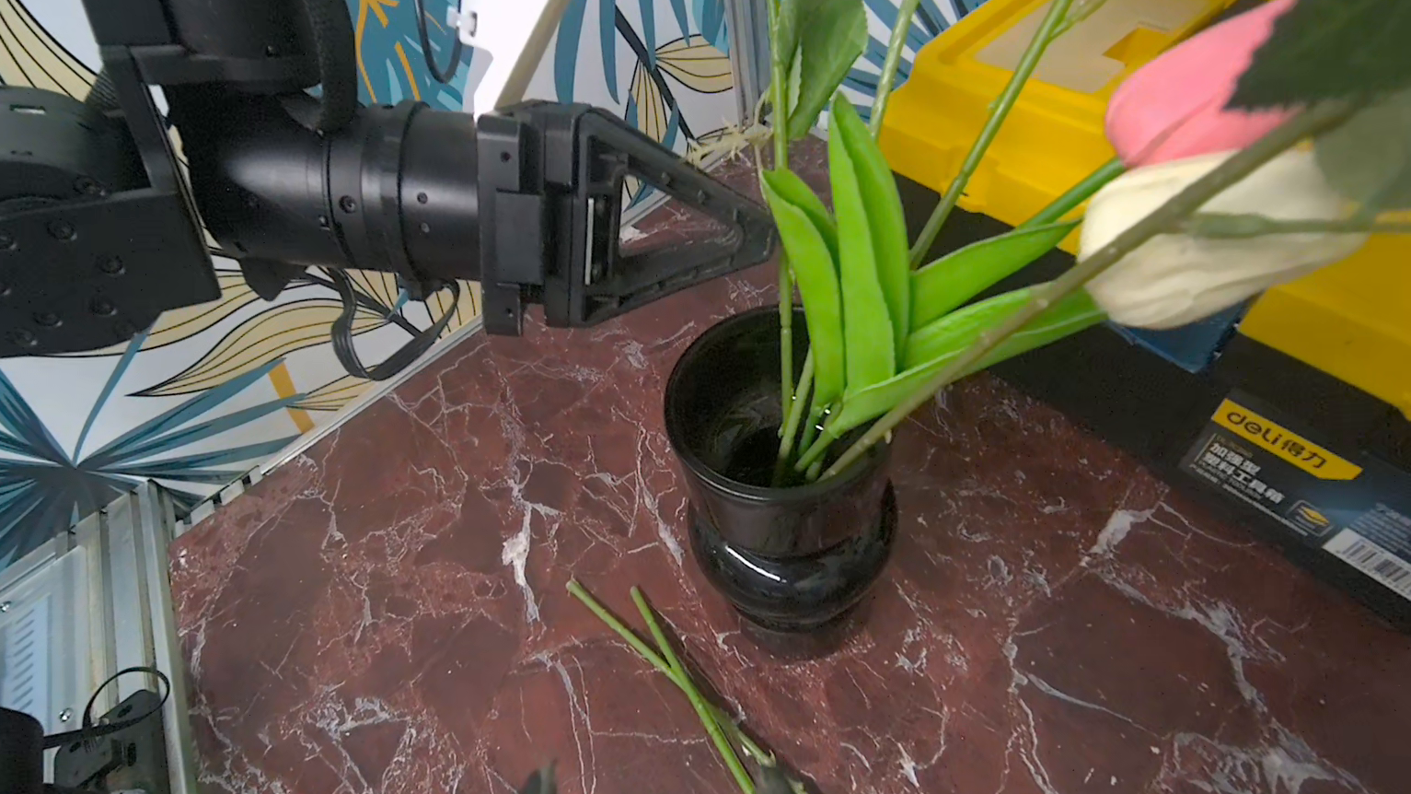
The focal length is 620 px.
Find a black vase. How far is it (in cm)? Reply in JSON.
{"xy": [791, 550], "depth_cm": 26.1}
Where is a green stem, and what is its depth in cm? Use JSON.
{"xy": [1196, 192], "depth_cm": 11.2}
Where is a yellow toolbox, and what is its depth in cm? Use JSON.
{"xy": [1380, 366], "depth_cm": 23.5}
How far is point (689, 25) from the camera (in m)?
0.639
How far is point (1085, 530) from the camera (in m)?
0.367
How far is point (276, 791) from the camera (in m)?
0.397
